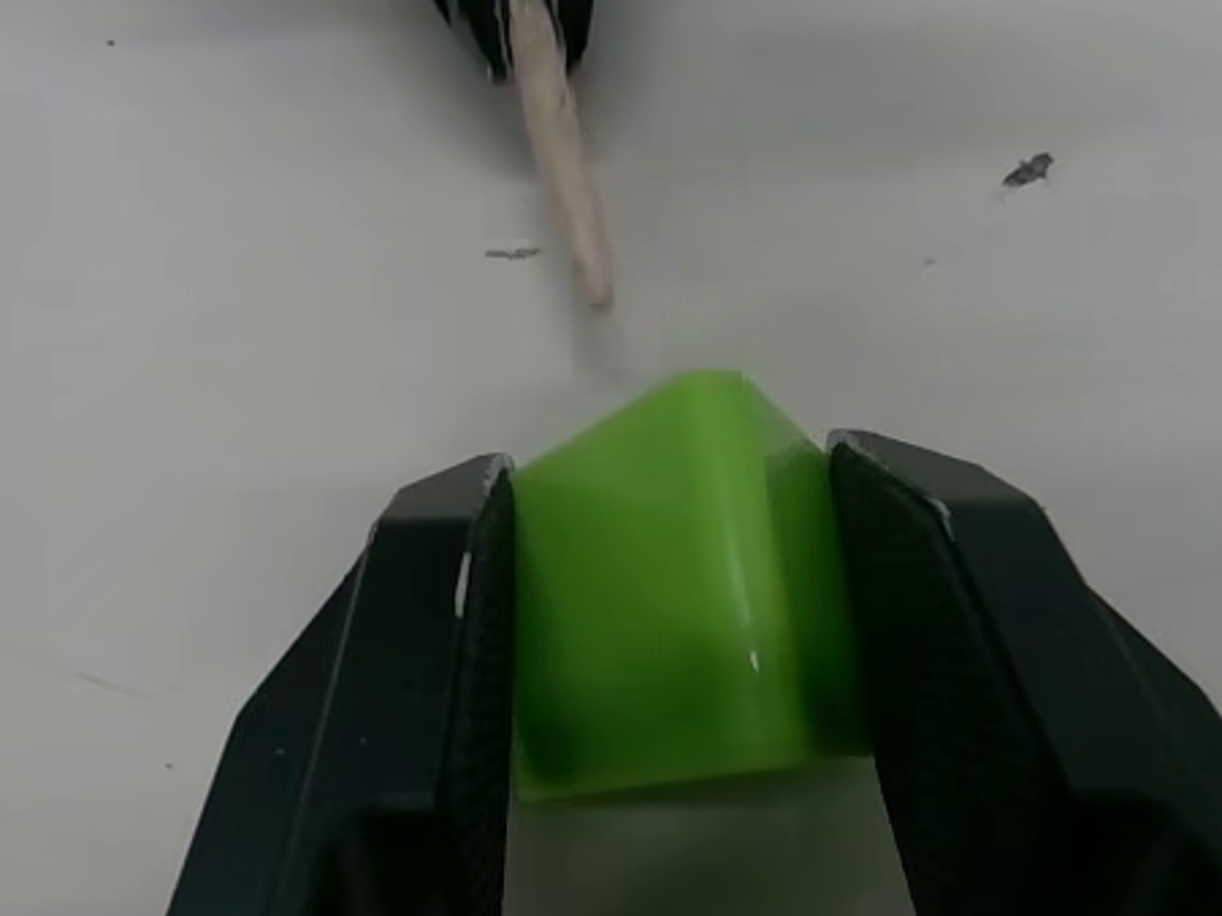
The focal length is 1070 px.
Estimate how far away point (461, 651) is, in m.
0.07
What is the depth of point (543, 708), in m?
0.09
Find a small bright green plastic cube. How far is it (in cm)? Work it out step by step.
Position in the image: (684, 600)
Edge pixels: (643, 397), (695, 778)
Span in pixels = sqrt((695 - 643)**2 + (778 - 397)**2) = 385 px
Physical span ~ 3.0 cm
Depth = focal length * physical span / span in pixels = 1070 * 3.0 / 385 = 8.3 cm
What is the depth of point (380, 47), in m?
0.12
